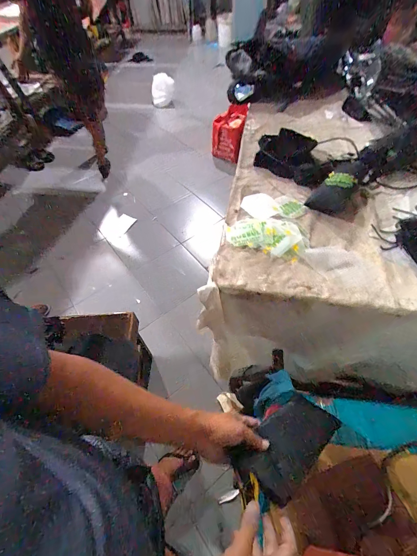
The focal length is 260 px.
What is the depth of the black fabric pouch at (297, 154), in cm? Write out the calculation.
Edges: (258, 141), (330, 172)
Physical size: about 23.4 cm
Size in pixels = sqrt((330 - 258)^2 + (172 - 141)^2) = 78 px
Distance = focal length * physical size / size in pixels = 260 * 23.4 / 78 = 78.0 cm
